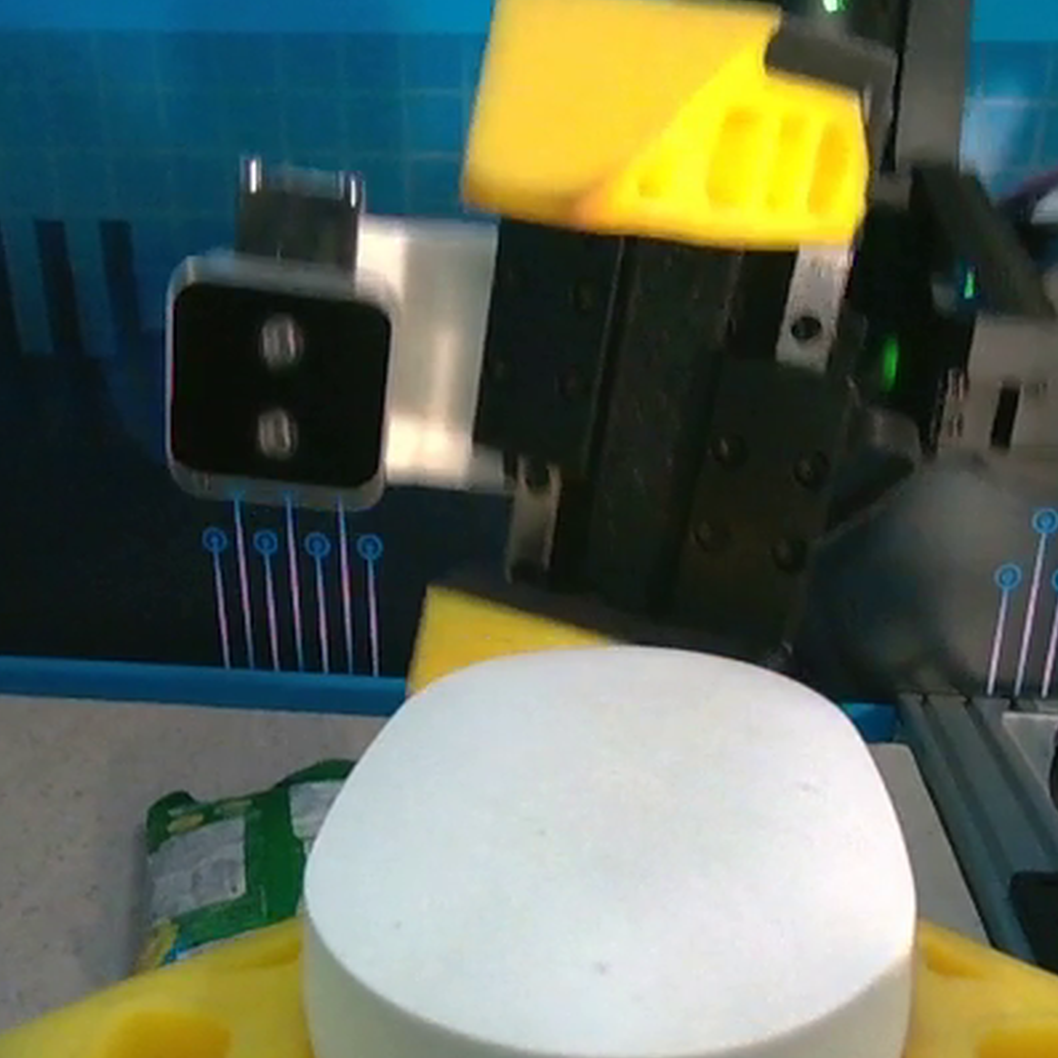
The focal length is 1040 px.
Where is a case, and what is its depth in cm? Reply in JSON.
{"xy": [611, 931], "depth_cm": 5.8}
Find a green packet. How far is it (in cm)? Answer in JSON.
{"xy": [222, 851], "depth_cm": 47.5}
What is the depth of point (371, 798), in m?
0.07
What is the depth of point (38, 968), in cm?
44.1
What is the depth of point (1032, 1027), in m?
0.07
